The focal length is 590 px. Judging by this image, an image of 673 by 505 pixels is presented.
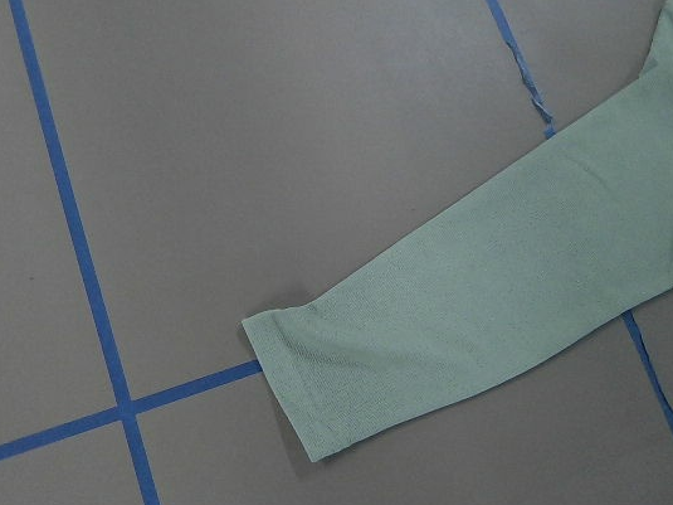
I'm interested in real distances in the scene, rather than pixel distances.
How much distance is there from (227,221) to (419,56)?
22.5 cm

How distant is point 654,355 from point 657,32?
0.304m

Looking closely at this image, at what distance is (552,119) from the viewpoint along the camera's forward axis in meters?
0.524

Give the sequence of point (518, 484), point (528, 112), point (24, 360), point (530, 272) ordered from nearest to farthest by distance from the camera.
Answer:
point (24, 360), point (518, 484), point (530, 272), point (528, 112)

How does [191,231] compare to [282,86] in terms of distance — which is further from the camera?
[282,86]

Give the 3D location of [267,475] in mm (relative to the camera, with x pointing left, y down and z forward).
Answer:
(50, 160, 416)

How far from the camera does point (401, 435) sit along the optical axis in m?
0.438

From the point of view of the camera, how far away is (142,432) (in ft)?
1.340

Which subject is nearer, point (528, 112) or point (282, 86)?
point (282, 86)

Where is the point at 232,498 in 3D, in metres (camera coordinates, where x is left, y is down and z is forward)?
(0.074, 0.174, 0.408)

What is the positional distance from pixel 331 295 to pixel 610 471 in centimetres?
25.6

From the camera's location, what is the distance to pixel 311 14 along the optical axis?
51.0 centimetres

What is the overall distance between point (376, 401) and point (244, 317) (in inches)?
4.63

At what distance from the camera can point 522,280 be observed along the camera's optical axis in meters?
0.483

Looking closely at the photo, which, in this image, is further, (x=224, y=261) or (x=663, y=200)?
(x=663, y=200)

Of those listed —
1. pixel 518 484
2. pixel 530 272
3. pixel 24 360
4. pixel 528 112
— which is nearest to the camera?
pixel 24 360

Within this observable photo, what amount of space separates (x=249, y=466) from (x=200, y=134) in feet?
0.847

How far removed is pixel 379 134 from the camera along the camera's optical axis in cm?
49.4

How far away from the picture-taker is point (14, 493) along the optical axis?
1.266ft

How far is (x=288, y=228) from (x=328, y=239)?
0.033 metres

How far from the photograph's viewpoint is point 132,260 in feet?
1.428

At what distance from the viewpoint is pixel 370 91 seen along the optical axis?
50.1 cm

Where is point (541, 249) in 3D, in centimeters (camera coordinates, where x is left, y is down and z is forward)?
(-17.0, -0.2, 49.2)
